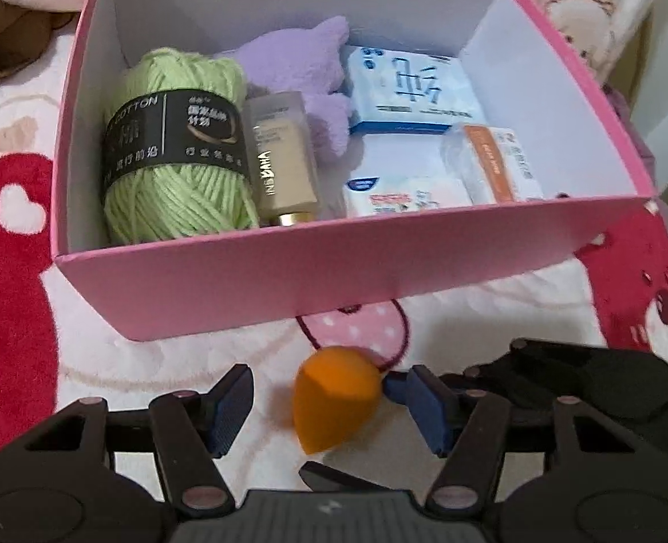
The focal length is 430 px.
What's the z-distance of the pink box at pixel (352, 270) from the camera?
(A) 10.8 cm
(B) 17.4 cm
B
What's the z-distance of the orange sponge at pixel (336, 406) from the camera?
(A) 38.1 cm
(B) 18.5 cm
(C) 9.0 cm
B
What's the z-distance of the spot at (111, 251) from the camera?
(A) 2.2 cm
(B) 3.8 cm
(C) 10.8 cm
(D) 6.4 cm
C
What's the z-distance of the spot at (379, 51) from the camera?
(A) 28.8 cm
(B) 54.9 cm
A
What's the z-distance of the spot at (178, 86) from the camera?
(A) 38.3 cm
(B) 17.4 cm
B
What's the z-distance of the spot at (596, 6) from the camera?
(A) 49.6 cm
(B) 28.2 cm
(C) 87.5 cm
B
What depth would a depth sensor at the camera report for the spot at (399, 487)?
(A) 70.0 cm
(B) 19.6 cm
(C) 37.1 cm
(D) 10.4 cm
B
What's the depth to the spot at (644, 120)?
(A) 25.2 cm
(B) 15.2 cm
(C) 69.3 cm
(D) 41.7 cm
C
